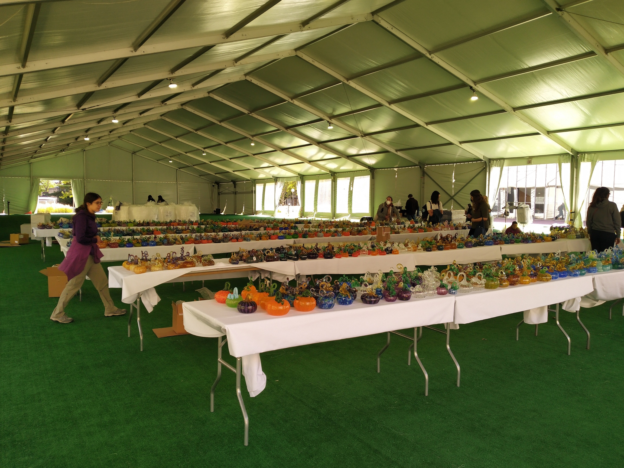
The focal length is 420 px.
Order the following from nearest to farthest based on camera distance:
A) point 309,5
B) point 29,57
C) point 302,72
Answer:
point 29,57, point 309,5, point 302,72

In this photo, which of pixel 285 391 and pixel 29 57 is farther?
pixel 29 57

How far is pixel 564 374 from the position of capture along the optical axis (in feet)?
11.7

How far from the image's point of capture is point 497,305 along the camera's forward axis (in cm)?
338

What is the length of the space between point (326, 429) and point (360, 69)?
11.0 metres

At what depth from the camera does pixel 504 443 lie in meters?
2.53

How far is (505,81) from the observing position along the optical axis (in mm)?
10617

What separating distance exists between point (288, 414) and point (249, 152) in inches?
852

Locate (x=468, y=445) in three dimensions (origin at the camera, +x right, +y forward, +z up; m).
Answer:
(0.94, 2.50, -1.27)

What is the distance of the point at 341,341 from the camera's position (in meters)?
4.44

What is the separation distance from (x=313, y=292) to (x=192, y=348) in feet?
6.08

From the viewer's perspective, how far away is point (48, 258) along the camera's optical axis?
10305mm

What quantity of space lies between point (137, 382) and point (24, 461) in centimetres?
108

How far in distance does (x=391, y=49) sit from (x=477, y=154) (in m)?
7.18

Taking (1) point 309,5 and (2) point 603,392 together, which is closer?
(2) point 603,392

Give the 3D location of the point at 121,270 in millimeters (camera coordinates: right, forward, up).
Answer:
(-2088, 4547, -399)

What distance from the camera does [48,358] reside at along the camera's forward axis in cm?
385

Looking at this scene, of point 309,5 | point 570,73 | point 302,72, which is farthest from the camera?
point 302,72

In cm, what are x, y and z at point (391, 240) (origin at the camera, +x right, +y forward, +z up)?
(174, 907, -14)

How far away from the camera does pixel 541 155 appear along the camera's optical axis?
587 inches

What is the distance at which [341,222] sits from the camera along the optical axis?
12.3m

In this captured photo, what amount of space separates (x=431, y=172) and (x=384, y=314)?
16.8 m

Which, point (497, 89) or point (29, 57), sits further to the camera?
point (497, 89)
